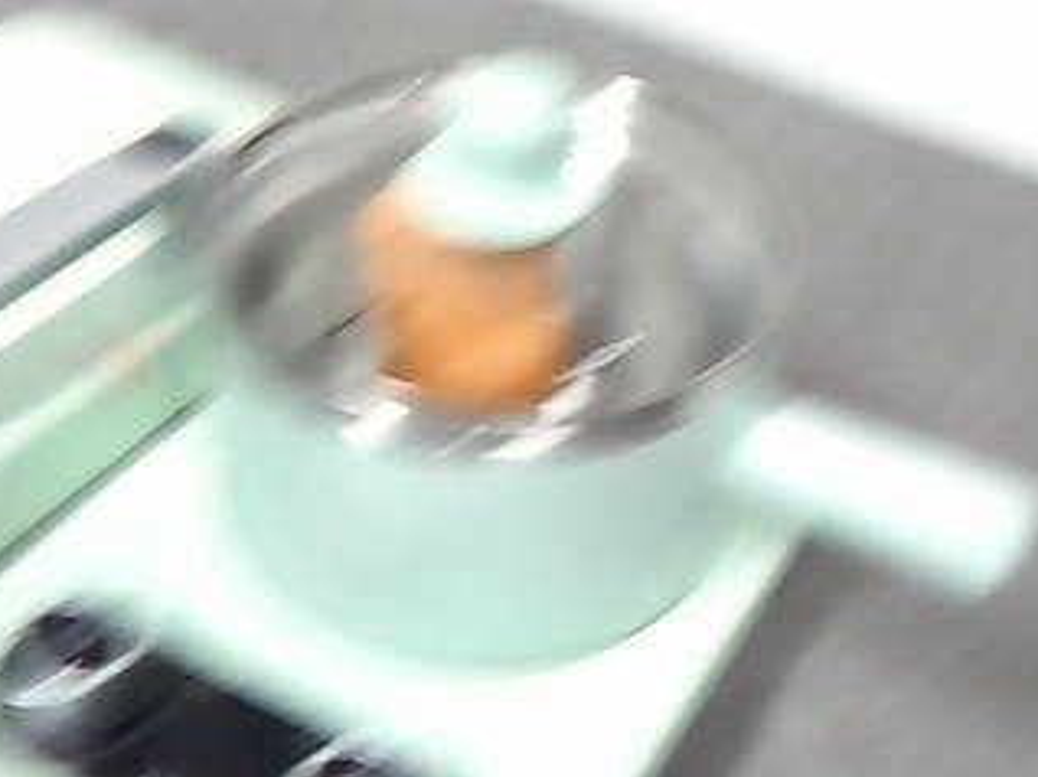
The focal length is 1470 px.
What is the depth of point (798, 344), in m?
0.620
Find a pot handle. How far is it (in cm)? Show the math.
Pixel: (928, 510)
Edge pixels: (740, 444), (1025, 548)
Size in pixels = sqrt((1025 - 740)**2 + (548 - 444)**2) = 303 px
Actual size ~ 8.0 cm
Distance = focal length * actual size / size in pixels = 1470 * 8.0 / 303 = 38.8 cm
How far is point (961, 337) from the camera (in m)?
0.639
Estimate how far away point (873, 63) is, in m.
0.770
